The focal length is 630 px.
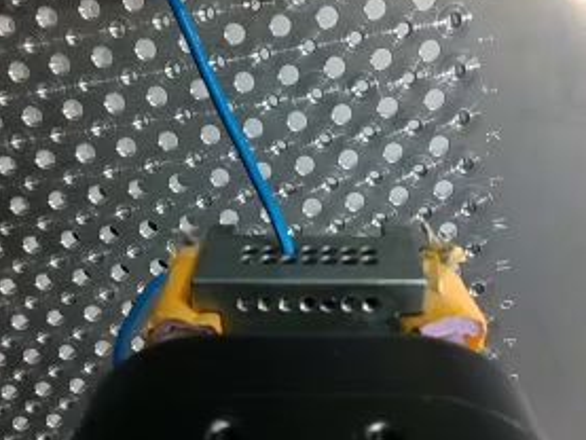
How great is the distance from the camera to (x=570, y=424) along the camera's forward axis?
33.9 cm

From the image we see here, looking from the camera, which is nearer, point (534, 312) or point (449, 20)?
point (449, 20)

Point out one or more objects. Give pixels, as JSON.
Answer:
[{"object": "connector", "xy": [305, 278]}]

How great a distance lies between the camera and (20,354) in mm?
371

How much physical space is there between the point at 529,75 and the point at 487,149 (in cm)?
3.8

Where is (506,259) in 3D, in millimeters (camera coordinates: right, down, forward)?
(108, 20, 318)

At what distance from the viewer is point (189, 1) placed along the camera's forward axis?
30.2 centimetres

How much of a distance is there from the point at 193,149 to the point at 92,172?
5.6cm

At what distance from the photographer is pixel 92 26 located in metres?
0.312

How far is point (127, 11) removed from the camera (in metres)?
0.307

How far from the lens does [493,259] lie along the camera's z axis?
1.045ft

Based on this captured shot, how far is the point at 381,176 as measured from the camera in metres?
0.314

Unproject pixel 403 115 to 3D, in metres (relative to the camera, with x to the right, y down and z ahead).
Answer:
(0.052, -0.050, 0.304)

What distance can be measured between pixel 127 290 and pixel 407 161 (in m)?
0.166

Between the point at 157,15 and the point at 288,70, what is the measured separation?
2.62 inches

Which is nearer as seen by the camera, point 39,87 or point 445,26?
point 445,26

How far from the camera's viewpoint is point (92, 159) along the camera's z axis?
331mm

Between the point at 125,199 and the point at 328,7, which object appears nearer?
the point at 328,7
